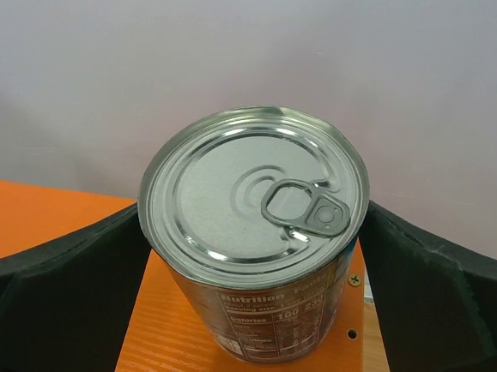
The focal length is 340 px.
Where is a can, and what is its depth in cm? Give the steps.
Position in the image: (252, 201)
Endpoints: (139, 197), (350, 258)
Apparent size = sqrt((350 - 139)^2 + (258 - 197)^2) = 220 px
Real size ≈ 8.0 cm
Depth = focal length * real size / apparent size = 340 * 8.0 / 220 = 12.4 cm
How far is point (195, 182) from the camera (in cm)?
12.8
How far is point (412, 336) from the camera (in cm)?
9.3
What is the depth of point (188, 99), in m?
0.347
